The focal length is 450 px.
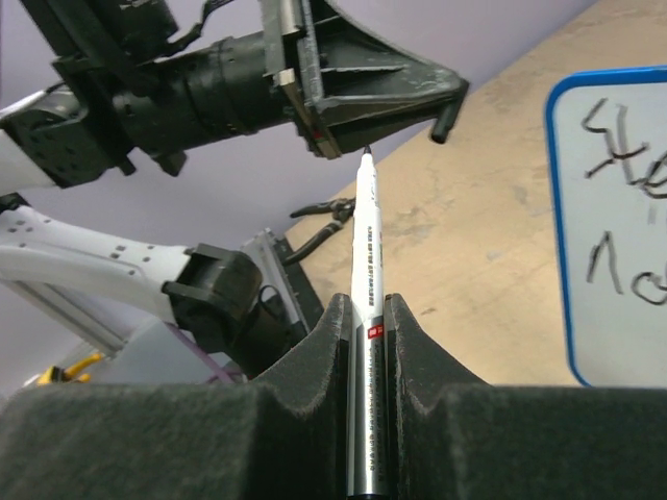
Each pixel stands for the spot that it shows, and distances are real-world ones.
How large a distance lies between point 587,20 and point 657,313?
68.1cm

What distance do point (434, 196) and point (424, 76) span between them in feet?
1.131

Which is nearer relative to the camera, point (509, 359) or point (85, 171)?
point (85, 171)

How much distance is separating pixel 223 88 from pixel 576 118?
0.644 feet

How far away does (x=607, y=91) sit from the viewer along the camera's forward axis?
19.0 centimetres

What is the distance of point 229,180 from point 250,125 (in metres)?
0.436

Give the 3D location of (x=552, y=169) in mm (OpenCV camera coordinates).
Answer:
(118, -44, 234)

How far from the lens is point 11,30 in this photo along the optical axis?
557 millimetres

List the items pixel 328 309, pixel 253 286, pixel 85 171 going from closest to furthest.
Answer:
pixel 328 309 → pixel 85 171 → pixel 253 286

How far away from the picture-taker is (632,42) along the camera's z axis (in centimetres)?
59.1

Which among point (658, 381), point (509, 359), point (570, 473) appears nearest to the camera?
point (570, 473)

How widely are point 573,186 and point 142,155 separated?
60.1 cm

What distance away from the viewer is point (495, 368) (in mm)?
364

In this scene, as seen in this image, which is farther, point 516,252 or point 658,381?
point 516,252

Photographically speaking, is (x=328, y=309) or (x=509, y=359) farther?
(x=509, y=359)

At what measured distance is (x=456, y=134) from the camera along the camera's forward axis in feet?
2.191

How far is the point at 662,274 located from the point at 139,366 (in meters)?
0.673

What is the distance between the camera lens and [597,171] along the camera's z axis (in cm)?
21.2

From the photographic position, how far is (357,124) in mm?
274

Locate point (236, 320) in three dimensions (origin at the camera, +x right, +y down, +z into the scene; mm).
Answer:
(-90, 66, 433)

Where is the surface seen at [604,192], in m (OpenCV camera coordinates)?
(0.136, -0.029, 0.214)

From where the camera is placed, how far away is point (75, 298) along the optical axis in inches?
28.18

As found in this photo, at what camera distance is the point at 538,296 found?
388 millimetres
